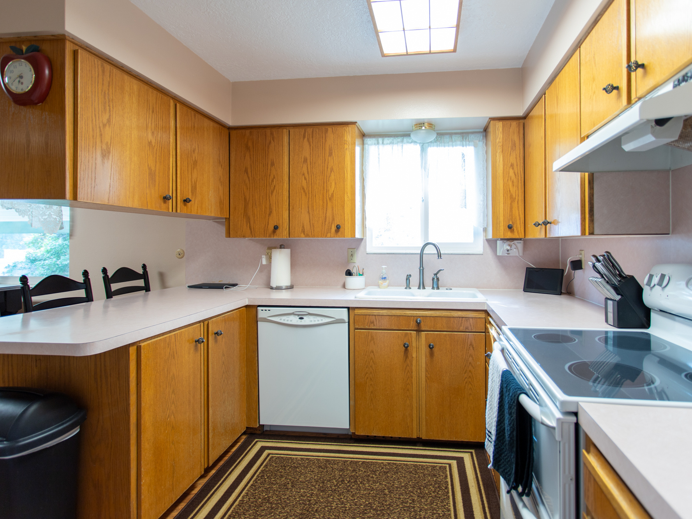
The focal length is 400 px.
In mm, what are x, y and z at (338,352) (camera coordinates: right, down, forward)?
(-43, 557, 2404)

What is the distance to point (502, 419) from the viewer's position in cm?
128

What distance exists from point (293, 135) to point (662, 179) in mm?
2046

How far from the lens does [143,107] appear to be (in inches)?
79.2

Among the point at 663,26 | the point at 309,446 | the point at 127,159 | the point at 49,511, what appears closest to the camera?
the point at 663,26

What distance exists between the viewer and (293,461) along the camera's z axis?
2184 mm

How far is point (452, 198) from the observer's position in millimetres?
2909

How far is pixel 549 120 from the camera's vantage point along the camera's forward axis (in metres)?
2.01

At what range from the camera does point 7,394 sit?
131cm

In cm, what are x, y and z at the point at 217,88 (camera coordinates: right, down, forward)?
(-84, -111, 260)

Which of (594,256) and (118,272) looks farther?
(118,272)

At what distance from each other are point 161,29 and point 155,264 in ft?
5.32

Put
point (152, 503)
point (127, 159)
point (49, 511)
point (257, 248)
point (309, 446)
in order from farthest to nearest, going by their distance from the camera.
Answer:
point (257, 248)
point (309, 446)
point (127, 159)
point (152, 503)
point (49, 511)

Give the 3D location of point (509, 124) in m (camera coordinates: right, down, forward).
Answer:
(1.04, -0.86, 2.56)

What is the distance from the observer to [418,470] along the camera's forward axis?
6.87ft

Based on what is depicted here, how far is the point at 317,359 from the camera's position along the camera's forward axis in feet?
7.93

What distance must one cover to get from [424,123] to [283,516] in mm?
2341

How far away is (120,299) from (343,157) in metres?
1.62

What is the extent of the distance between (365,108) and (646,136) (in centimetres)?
186

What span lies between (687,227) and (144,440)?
214cm

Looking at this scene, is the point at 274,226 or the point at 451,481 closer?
the point at 451,481

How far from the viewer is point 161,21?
6.67 feet

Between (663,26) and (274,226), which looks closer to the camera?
(663,26)
